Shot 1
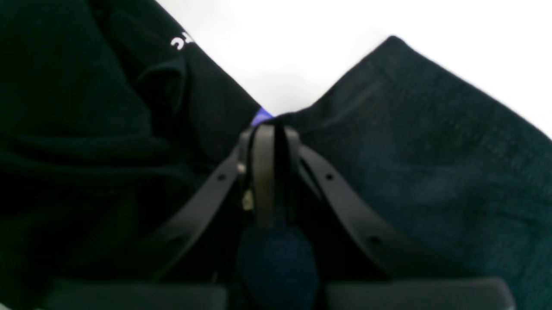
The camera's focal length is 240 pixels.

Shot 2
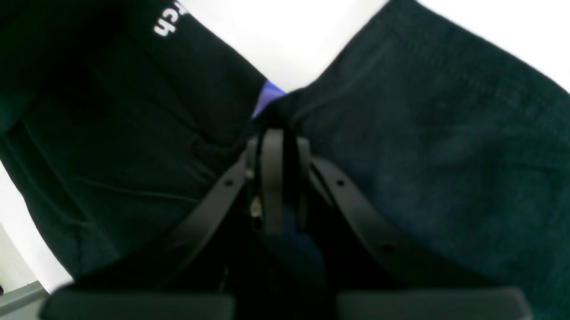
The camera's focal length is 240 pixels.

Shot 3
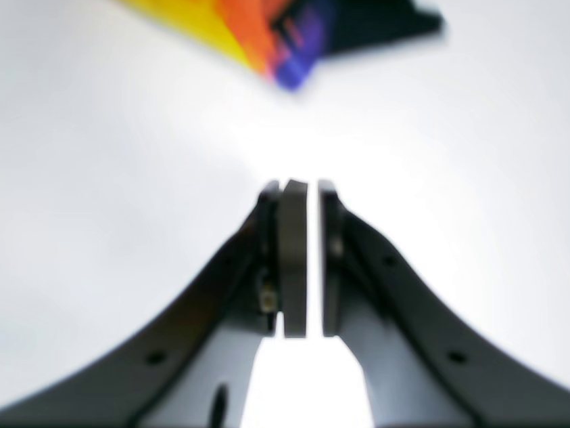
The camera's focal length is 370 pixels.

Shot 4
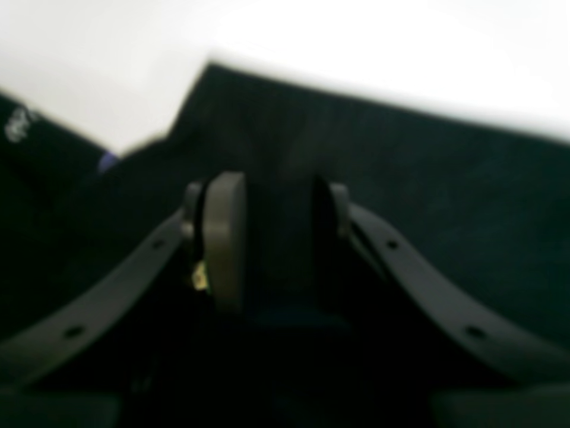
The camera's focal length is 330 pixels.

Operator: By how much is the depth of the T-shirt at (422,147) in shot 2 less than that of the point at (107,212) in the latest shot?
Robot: 2.2 cm
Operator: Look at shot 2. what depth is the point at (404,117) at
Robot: 14.9 cm
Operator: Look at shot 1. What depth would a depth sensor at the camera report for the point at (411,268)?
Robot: 4.9 cm
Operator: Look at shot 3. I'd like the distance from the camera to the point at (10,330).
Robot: 20.9 cm
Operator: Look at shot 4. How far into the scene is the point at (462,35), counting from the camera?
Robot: 18.3 cm
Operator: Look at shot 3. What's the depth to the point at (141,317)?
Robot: 22.5 cm
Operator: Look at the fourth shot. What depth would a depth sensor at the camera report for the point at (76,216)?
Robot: 16.9 cm
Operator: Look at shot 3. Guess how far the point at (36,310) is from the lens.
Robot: 21.1 cm
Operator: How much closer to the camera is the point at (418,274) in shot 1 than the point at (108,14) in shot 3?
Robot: 16.3 cm
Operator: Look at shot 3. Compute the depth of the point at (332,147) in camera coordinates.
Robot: 25.3 cm
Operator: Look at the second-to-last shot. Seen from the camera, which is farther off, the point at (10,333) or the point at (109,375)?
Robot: the point at (10,333)
